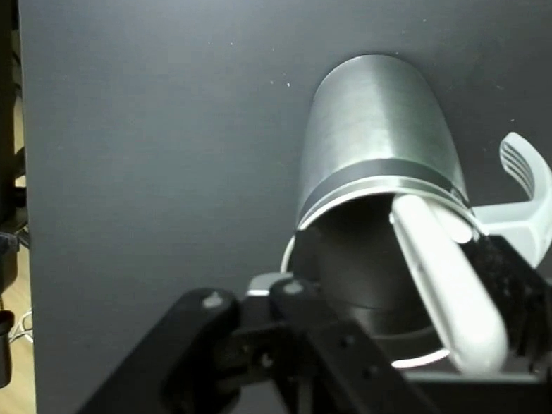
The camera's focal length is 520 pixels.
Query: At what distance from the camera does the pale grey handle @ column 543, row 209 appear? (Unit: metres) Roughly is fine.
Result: 0.21 m
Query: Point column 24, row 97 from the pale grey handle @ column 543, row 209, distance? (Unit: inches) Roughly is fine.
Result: 16 in
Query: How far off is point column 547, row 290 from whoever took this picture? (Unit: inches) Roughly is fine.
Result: 5 in
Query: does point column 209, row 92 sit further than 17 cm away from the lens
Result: Yes
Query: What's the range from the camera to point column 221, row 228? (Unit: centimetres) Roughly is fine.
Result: 47 cm
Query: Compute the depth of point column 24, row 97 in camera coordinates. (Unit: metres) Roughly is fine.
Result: 0.44 m
